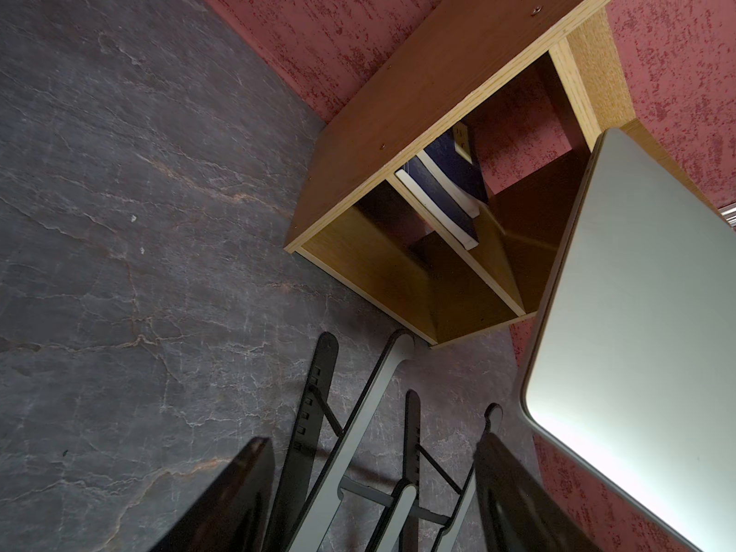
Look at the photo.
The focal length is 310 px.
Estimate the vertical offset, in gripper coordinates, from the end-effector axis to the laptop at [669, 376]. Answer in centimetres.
down 3.1
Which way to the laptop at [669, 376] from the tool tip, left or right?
right
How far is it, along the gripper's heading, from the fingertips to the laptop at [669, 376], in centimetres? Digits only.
6.0
